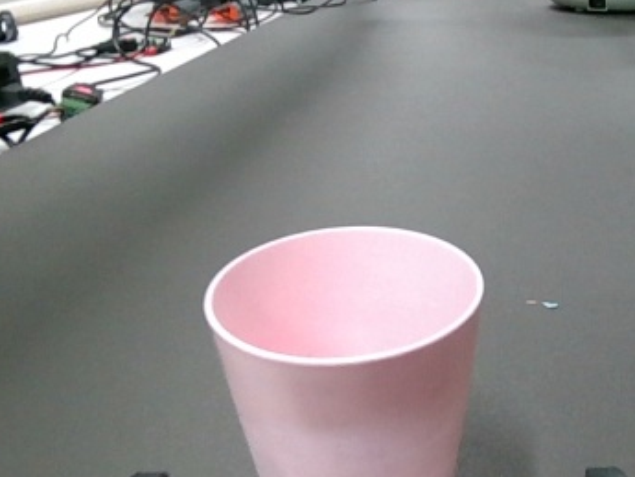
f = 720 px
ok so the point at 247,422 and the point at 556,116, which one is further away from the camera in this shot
point at 556,116
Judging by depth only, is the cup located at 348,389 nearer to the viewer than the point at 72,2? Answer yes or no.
yes
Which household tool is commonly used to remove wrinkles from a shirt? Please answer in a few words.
A clothes iron
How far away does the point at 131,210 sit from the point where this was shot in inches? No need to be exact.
19
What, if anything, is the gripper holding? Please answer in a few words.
Nothing visible
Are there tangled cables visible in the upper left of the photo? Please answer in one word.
Yes
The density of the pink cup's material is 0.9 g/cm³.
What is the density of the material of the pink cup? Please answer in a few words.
0.9 g/cm³
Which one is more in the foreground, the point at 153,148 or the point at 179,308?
point at 179,308
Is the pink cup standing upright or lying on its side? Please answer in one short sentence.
The pink cup is standing upright.
